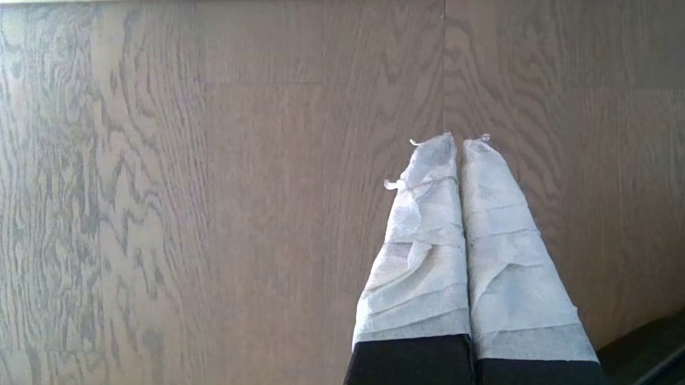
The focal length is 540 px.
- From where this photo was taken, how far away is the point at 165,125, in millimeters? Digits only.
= 619
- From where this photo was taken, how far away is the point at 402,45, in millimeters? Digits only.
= 568
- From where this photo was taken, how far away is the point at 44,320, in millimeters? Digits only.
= 677
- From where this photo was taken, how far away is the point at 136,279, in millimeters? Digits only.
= 651
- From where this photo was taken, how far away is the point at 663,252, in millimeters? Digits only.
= 552
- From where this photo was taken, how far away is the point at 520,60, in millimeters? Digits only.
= 551
